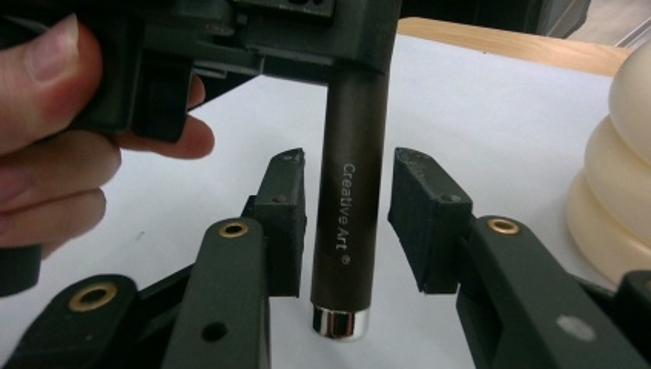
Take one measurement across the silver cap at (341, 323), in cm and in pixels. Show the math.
Actual span: about 1.5 cm
Opposite edges: (314, 322), (366, 325)
Apparent span = sqrt((366 - 314)^2 + (325 - 322)^2) = 52 px
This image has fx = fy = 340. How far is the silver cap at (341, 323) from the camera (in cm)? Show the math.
Distance from the camera = focal length * actual span / apparent span = 340 * 1.5 / 52 = 9.8 cm
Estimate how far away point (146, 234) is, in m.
0.249
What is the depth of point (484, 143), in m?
0.251
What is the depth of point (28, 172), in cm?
9.0
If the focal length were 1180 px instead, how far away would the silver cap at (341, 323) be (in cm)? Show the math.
Distance from the camera = focal length * actual span / apparent span = 1180 * 1.5 / 52 = 34.0 cm
